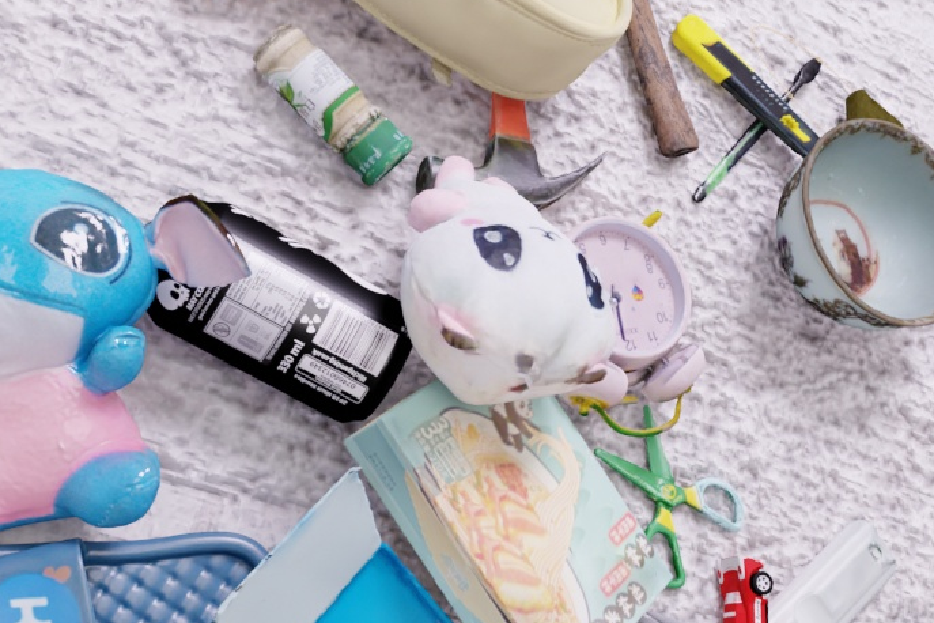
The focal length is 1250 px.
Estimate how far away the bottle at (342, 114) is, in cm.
79.3
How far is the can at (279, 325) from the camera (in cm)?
71.9
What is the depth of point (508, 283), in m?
0.685
